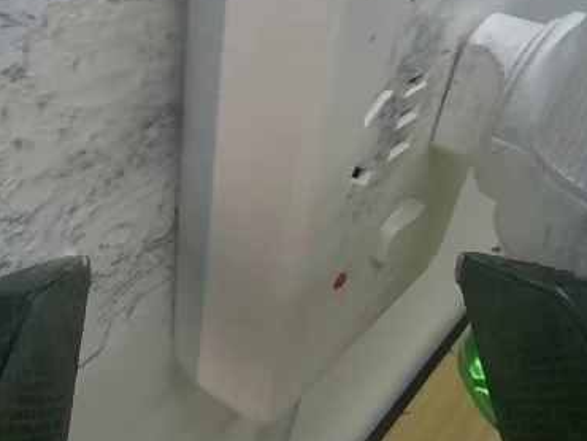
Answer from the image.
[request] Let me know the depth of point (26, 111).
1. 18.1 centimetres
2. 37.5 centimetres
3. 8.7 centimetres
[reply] 3
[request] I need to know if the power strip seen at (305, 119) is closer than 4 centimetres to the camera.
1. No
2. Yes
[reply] 1
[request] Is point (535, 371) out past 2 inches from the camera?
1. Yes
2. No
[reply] 1
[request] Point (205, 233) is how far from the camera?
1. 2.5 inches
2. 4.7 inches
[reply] 2
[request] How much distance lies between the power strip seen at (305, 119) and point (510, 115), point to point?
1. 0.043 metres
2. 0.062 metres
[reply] 1
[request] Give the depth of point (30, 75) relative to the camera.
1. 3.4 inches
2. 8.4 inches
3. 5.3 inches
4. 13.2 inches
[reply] 1
